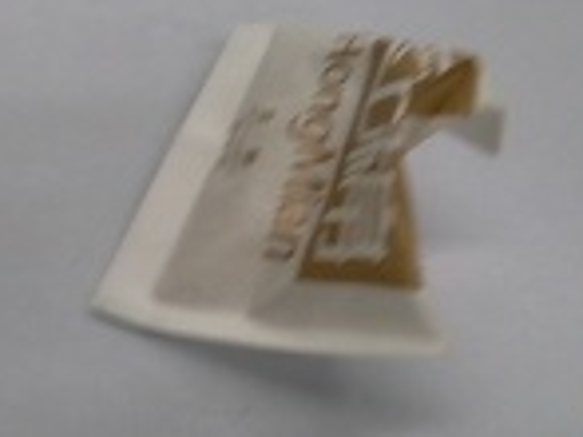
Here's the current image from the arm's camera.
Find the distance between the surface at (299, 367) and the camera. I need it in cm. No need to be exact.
13 cm

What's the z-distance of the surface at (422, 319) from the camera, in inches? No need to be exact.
5 in

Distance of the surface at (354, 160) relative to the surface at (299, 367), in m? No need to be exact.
0.03 m

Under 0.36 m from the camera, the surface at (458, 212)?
yes

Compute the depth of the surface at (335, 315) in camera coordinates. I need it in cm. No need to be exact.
12 cm

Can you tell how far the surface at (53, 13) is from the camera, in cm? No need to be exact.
16 cm

